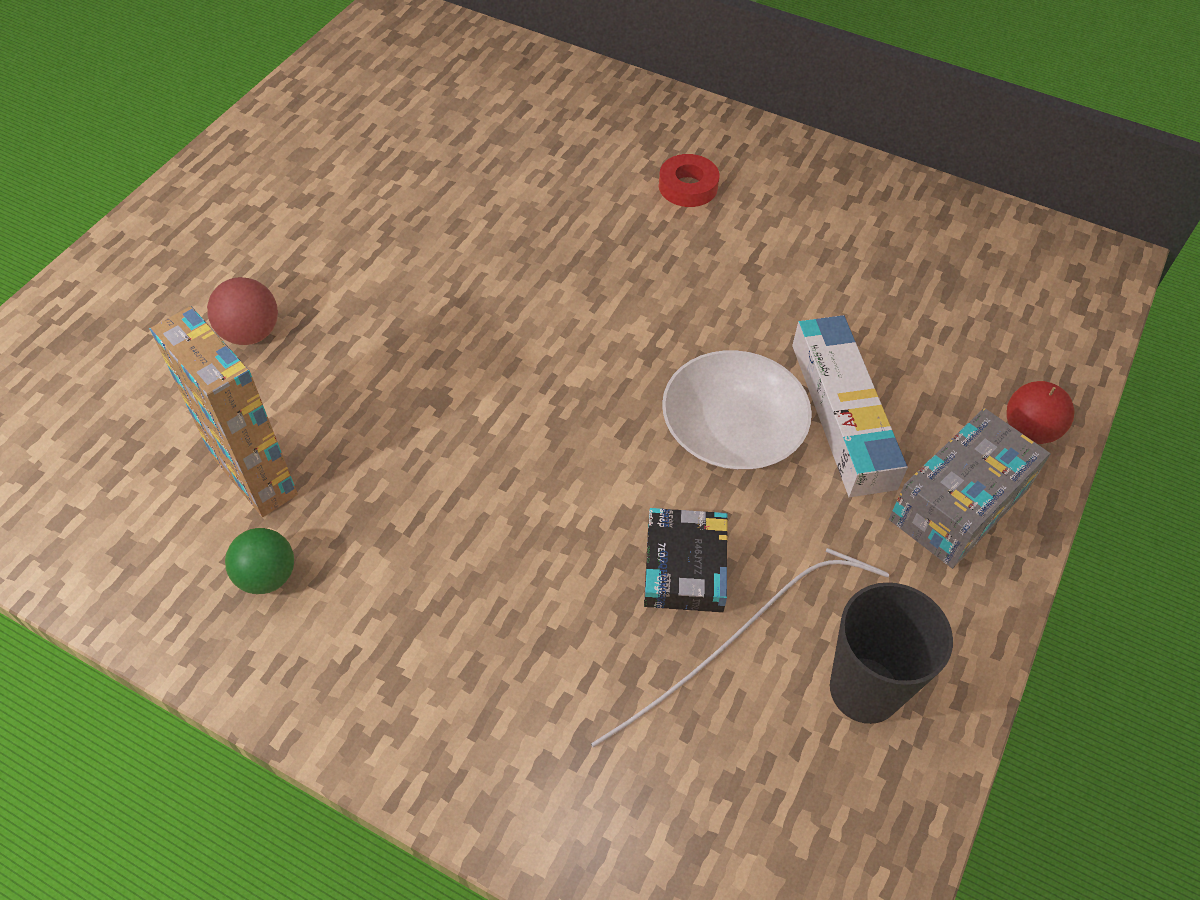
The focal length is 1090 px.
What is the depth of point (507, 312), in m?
1.14
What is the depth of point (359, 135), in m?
1.30
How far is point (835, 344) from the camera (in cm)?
107.2
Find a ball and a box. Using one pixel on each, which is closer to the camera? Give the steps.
Ball: pixel (242, 311), depth ≈ 106.0 cm
Box: pixel (686, 560), depth ≈ 94.3 cm
Depths: 94.3 < 106.0
Answer: box
